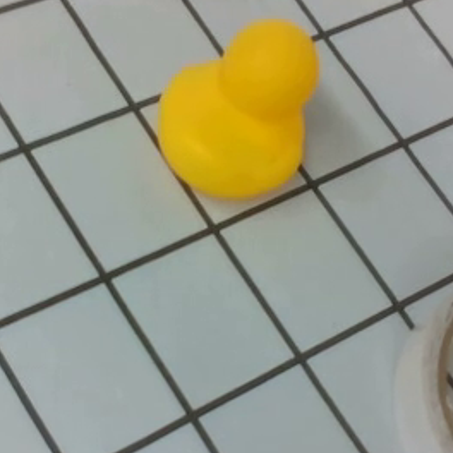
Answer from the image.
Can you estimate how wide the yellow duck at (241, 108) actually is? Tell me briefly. Maybe 0.044 m.
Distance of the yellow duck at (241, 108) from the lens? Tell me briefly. 0.309 m or so.
